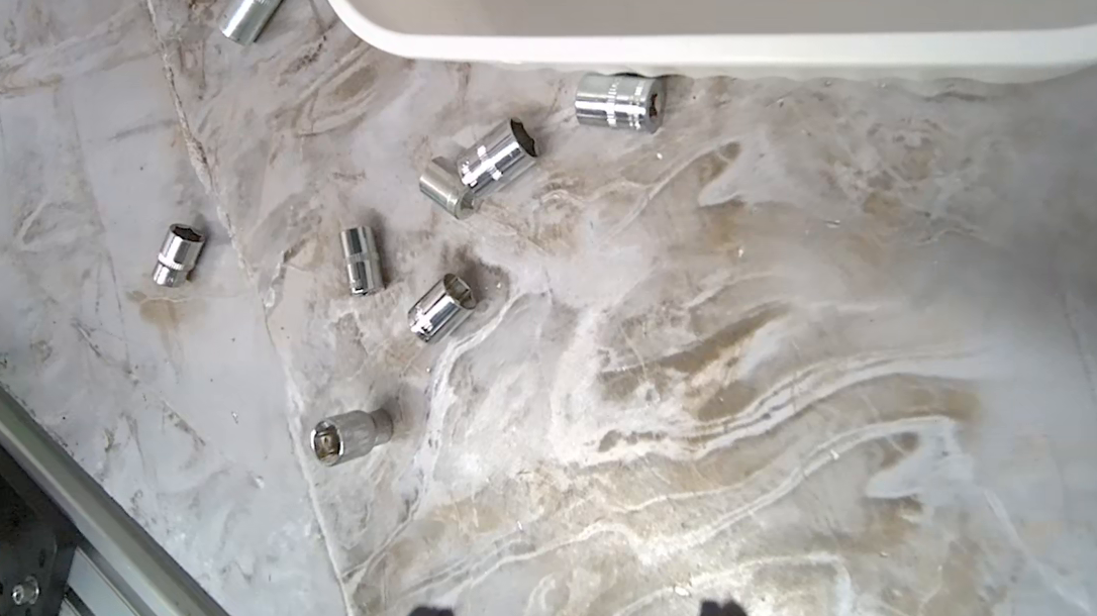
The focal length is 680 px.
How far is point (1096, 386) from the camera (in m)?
0.172
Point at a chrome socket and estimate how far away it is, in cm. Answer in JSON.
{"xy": [447, 300], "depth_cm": 24.5}
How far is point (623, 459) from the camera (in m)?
0.228
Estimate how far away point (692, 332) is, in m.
0.219
